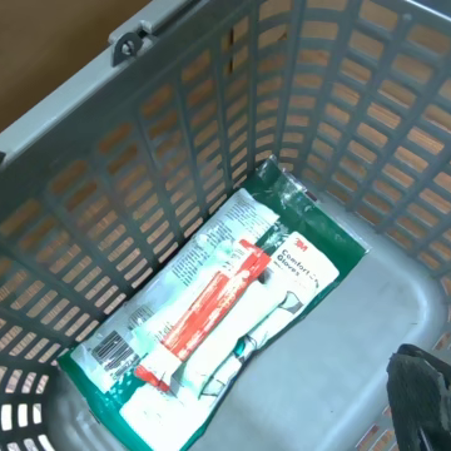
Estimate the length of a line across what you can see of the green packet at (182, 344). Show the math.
Actual size ≈ 29.0 cm
Endpoints: (102, 423), (320, 210)
Size in pixels = sqrt((320 - 102)^2 + (423 - 210)^2) = 305 px
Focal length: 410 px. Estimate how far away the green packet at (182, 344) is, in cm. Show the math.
Distance = focal length * actual size / size in pixels = 410 * 29.0 / 305 = 39.0 cm
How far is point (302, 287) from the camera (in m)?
0.385
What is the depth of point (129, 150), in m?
0.264
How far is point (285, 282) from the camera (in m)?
0.387
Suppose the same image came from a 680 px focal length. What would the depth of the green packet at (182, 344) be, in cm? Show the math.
Distance = focal length * actual size / size in pixels = 680 * 29.0 / 305 = 64.7 cm
